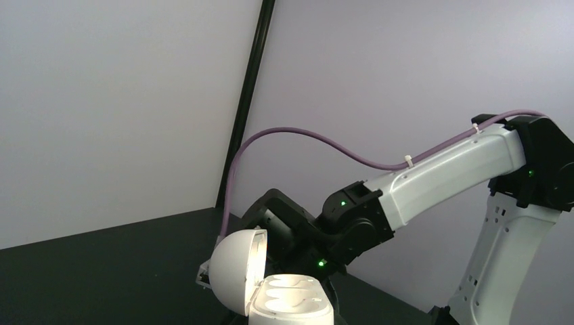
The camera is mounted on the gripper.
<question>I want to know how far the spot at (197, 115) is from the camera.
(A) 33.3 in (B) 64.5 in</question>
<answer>A</answer>
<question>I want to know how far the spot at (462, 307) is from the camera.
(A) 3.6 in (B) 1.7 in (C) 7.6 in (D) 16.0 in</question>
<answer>D</answer>
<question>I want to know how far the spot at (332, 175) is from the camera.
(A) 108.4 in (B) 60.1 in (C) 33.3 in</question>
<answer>C</answer>
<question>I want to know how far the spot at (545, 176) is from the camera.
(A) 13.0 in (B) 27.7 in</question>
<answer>A</answer>
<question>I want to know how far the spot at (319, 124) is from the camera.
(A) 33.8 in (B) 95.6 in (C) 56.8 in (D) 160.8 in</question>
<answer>A</answer>
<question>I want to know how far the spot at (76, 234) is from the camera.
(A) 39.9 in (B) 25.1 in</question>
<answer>B</answer>
